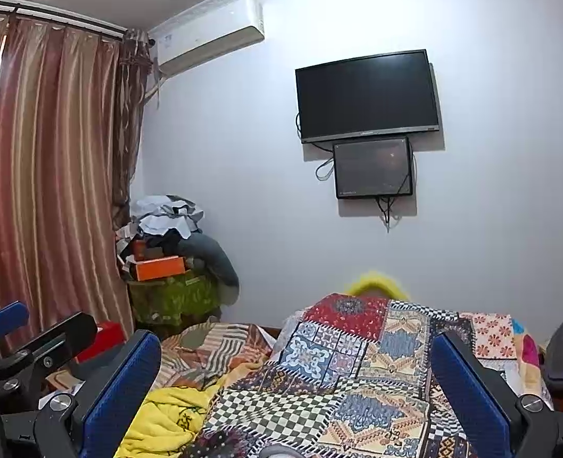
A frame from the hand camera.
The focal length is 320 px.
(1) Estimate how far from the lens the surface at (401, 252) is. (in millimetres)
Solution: 1591
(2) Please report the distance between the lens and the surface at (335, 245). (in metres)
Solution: 1.749
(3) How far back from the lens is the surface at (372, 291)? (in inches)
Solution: 66.4
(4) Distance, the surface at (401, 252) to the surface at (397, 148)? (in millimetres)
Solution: 539
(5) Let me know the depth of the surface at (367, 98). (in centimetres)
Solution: 150.9
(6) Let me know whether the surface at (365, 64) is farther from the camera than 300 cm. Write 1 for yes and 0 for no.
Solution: 0
